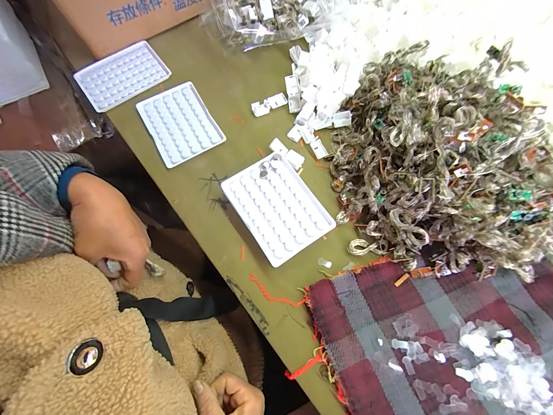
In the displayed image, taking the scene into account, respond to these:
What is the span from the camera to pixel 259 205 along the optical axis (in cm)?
33.6

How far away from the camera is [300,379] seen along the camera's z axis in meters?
0.31

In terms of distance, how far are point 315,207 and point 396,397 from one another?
225 millimetres

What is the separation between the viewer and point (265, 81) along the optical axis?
0.43 m

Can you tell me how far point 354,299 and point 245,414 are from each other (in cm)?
17.4

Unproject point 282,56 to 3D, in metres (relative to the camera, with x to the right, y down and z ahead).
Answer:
(0.010, -0.258, 0.446)

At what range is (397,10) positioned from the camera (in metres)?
0.41

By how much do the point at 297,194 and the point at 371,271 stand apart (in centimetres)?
13.2

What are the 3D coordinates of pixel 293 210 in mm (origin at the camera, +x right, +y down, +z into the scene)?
(21, 4, 336)

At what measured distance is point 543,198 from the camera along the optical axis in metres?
0.27

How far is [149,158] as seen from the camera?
377mm

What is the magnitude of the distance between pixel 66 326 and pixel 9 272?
0.08 meters

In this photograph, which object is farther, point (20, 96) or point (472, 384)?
point (20, 96)

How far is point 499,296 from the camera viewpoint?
1.025 feet

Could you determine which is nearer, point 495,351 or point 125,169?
point 495,351

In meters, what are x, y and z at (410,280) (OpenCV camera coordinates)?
(0.163, 0.088, 0.316)

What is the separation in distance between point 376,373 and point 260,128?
353mm

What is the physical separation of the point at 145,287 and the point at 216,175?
17.7cm

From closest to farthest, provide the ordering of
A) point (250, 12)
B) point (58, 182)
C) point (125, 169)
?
1. point (58, 182)
2. point (250, 12)
3. point (125, 169)

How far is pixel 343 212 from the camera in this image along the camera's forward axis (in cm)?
35.3

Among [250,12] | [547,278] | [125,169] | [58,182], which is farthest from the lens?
[125,169]

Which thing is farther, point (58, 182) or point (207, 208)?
point (207, 208)

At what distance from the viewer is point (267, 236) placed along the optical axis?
32.4 cm
